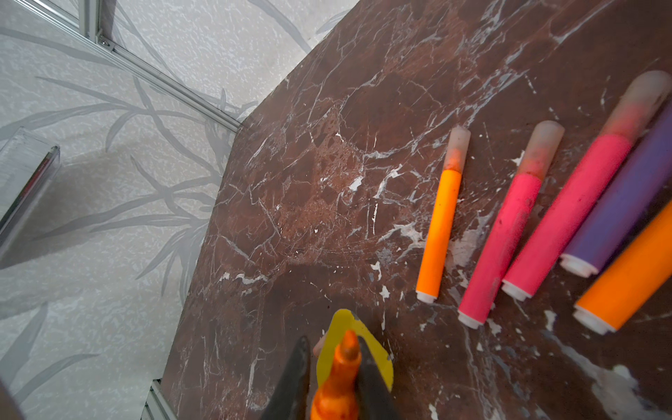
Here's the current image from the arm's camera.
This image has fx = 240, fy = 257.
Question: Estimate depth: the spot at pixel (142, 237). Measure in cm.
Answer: 62.1cm from the camera.

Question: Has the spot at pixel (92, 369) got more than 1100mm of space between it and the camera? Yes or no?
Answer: no

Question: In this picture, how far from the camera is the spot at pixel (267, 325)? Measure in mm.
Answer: Somewhere near 320mm.

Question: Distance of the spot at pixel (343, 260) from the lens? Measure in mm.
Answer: The camera is 260mm from the spot at pixel (343, 260).

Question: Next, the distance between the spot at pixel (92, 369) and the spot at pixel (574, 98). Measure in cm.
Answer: My estimate is 87.1cm.

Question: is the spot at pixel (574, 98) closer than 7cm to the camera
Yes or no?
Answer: no

